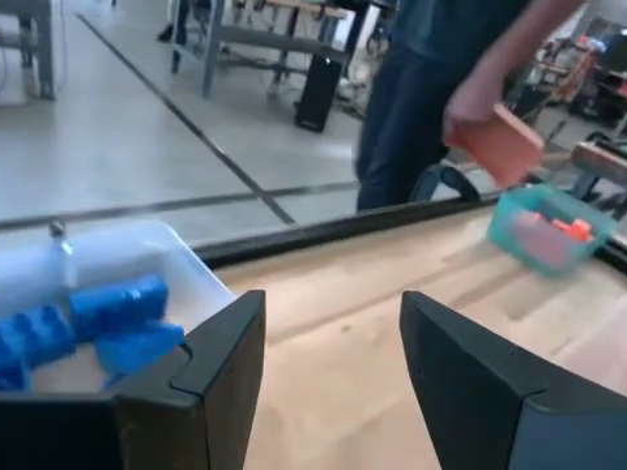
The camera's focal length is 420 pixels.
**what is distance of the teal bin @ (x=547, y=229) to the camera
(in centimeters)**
58.1 cm.

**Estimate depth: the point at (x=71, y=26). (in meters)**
Around 4.113 m.

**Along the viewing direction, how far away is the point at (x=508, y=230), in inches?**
Close to 24.3 in.

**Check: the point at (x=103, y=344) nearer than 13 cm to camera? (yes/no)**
No

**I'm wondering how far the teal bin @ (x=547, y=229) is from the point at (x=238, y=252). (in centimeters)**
About 43.0 cm.

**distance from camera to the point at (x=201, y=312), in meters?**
About 0.301 m.

